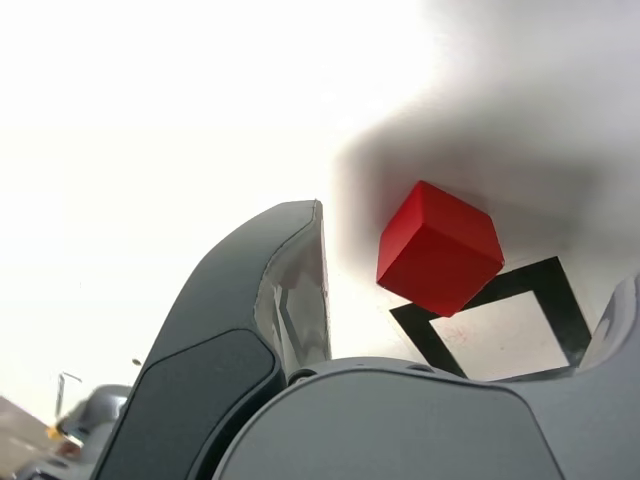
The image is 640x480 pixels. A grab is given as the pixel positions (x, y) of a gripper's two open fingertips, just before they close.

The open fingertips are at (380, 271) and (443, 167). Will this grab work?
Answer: Yes

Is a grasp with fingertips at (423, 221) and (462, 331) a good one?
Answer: No

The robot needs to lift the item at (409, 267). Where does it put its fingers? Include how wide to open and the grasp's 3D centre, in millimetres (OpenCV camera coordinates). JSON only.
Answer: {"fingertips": [[409, 150], [494, 280]], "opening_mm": 86, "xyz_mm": [66, -9, 187]}

